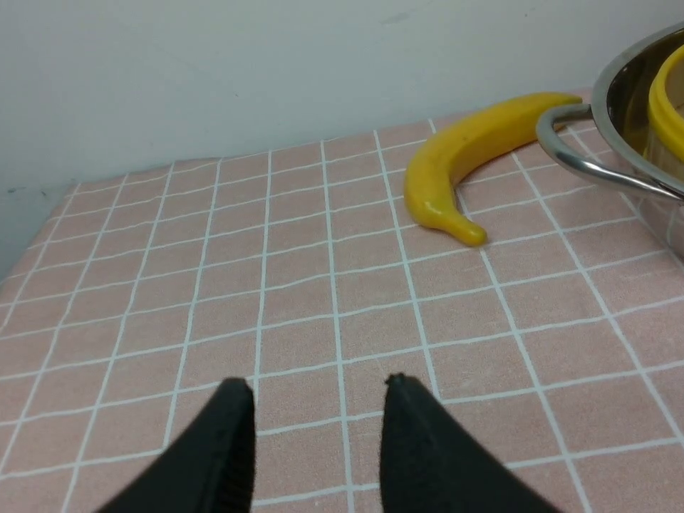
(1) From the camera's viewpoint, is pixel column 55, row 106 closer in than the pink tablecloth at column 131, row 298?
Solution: No
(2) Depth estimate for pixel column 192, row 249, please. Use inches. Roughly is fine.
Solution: 17 in
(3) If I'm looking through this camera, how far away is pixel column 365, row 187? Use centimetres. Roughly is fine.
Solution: 47 cm
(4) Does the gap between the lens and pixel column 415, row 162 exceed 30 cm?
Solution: Yes
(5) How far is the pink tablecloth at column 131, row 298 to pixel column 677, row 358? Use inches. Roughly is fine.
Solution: 12 in
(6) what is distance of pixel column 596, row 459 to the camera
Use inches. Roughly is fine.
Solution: 11 in
